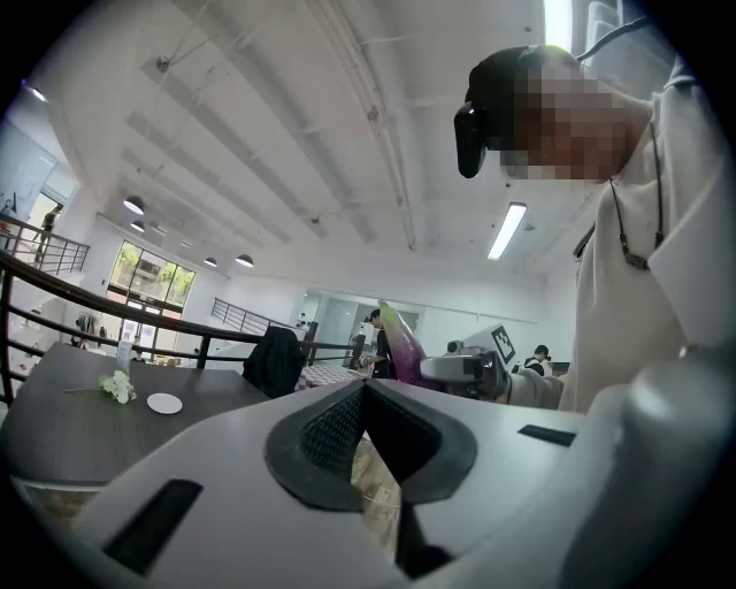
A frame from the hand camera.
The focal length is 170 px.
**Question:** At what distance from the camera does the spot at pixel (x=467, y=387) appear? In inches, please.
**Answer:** approx. 8.2 in

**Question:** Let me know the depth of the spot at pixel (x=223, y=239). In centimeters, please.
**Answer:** approx. 524.3 cm

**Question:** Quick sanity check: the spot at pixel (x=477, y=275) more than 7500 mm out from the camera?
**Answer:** no

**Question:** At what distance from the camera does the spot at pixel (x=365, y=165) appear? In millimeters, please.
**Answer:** approx. 2325 mm

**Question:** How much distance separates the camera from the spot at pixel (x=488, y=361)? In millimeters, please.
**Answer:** approx. 202 mm

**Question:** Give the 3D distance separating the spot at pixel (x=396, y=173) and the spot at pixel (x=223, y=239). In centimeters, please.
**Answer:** approx. 649.1 cm

